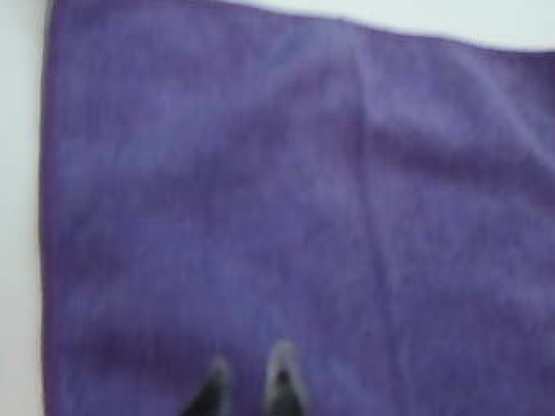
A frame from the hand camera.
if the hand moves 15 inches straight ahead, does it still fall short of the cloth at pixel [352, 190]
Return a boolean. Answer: false
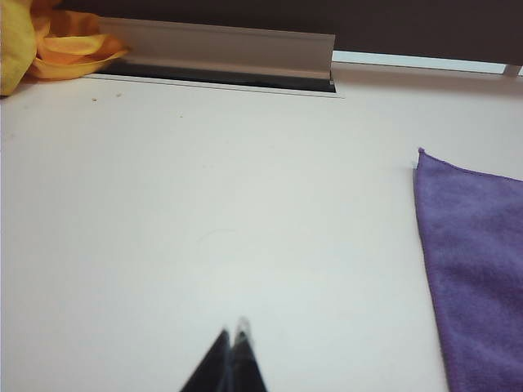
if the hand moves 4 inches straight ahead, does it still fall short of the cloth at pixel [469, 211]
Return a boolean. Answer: true
